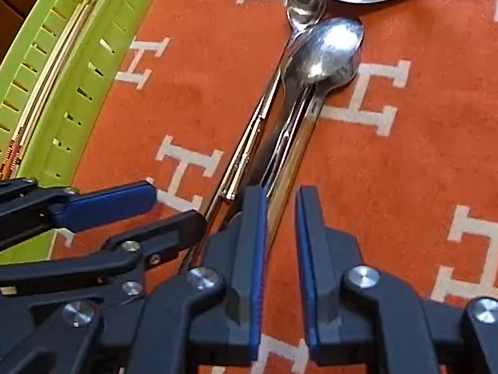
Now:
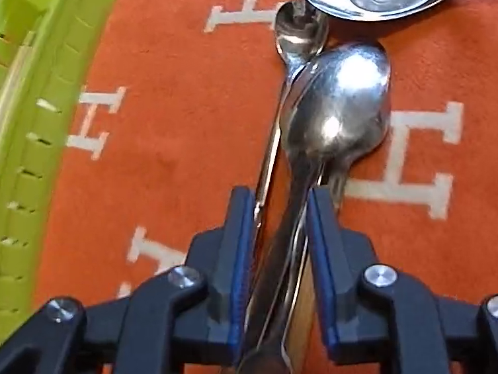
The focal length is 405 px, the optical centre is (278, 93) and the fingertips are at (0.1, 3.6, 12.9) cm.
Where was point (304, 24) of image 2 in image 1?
[308, 1]
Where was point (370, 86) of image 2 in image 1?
[348, 46]
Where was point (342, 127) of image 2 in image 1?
[324, 70]
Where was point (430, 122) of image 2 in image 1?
[385, 71]
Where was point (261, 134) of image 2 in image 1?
[268, 74]
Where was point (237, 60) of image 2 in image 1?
[257, 24]
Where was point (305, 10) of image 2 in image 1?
out of view
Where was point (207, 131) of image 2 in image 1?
[228, 71]
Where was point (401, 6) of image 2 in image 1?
out of view
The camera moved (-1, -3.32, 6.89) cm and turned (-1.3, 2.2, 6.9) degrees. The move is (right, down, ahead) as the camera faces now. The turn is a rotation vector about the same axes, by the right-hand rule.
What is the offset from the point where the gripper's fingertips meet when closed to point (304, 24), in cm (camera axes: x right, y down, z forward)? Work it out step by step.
In image 1: (308, 1)
Lens distortion: too large to triangulate
Depth ~ 17.7 cm
Right of the camera = (x - centre x) * depth / focal length = (304 - 278) * 17.7 / 405 = 1.1 cm
Down from the camera = (y - centre y) * depth / focal length = (24 - 93) * 17.7 / 405 = -3.0 cm
From the fingertips = (right, down, depth) - fingertips = (1.1, -3.0, 17.7) - (0.1, 3.6, 12.9) = (1.0, -6.6, 4.8) cm
Is that point where the fingertips would close? no
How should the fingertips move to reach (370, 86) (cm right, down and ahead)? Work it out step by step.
In image 1: (348, 46)
Lens distortion: small
Corrected for the turn = (348, 46) rotated by (1.3, -2.2, -6.9) degrees = (326, 30)
Disparity in y = 30 - 86 = -56 px
Pixels from centre = 30 - 93 = -63 px
Depth = (focal length * move down - pixels from centre * move ahead) / disparity = (405 * (-3.32) - (-63) * 6.89) / (-56) = (-1344.6 - (-434.07)) / (-56) = -910.53 / (-56) = 16.3 cm
Right of the camera = (x - centre x) * depth / focal length = (370 - 278) * 16.3 / 405 = 3.7 cm
Down from the camera = (y - centre y) * depth / focal length = (86 - 93) * 16.3 / 405 = -0.3 cm
From the fingertips = (right, down, depth) - fingertips = (3.7, -0.3, 16.3) - (0.1, 3.6, 12.9) = (3.6, -3.9, 3.4) cm
Is that point where the fingertips would close? no
